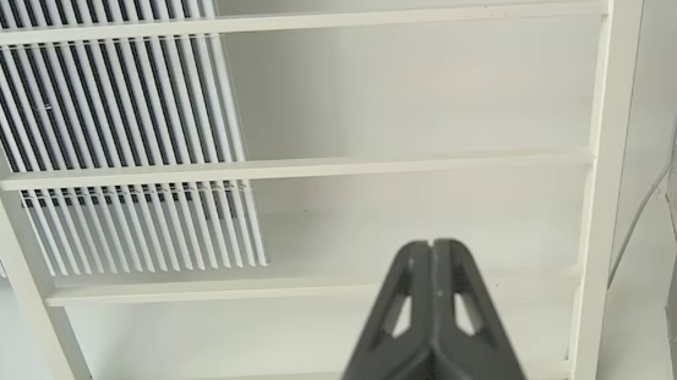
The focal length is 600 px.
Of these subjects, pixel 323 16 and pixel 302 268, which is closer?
pixel 323 16

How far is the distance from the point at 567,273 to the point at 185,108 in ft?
2.01

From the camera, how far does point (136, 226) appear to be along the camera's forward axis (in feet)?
3.26

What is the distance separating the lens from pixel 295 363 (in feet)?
3.51

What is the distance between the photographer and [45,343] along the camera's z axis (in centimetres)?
102.0

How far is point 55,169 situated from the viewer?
94.5 cm

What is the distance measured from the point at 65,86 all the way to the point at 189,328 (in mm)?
473

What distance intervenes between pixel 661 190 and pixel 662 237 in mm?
88

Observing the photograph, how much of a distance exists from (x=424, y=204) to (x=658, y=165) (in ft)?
1.39

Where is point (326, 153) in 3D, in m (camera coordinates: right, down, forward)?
(-0.017, -0.066, 1.103)

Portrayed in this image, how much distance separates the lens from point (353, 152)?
1.10 metres

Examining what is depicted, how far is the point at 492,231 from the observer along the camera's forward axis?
1.12 metres

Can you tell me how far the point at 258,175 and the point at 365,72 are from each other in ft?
0.97

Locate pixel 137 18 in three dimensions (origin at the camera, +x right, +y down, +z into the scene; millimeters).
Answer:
(-260, -226, 831)

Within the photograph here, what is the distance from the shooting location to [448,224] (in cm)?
110.9

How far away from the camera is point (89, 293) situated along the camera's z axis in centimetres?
100.1

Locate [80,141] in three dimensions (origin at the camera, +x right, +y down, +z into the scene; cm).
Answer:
(-37.0, -7.0, 91.9)

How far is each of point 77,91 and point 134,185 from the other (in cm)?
15.2

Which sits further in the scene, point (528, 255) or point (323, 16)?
point (528, 255)

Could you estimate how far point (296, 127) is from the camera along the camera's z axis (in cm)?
108.8
